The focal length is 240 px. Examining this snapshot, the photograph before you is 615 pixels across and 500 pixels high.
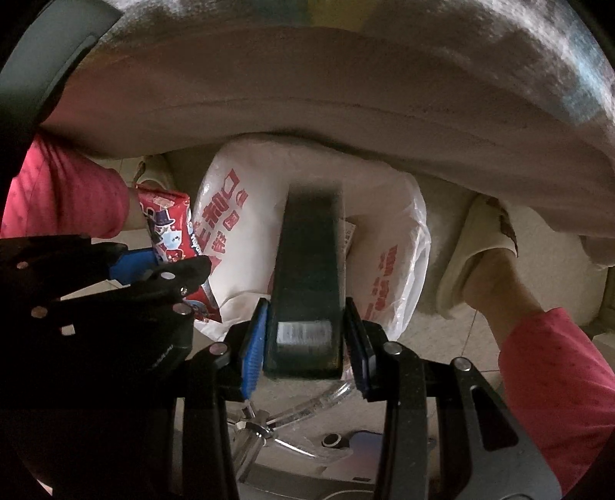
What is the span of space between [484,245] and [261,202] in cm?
36.3

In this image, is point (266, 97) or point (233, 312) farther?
point (233, 312)

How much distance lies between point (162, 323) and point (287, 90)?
0.12 metres

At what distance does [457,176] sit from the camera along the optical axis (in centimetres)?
18.7

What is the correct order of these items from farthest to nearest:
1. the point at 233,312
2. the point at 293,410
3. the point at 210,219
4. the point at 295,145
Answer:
the point at 293,410 > the point at 233,312 > the point at 210,219 > the point at 295,145

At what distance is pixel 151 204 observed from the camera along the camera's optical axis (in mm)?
92

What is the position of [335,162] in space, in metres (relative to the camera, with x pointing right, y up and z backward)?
(0.026, 0.082, -0.215)

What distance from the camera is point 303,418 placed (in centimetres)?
32.9

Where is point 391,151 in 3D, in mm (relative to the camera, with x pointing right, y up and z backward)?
(69, 79, -176)

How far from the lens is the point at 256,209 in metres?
0.33

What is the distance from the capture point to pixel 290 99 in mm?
118

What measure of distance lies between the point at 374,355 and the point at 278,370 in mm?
42

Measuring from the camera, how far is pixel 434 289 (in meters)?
0.40

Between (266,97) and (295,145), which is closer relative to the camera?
(266,97)

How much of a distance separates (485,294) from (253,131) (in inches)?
14.42

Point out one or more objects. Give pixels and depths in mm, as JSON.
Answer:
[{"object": "dark green carton", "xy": [311, 265], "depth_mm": 117}, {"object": "bag", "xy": [231, 235], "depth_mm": 296}]

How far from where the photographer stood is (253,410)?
0.35 m

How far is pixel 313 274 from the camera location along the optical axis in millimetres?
114
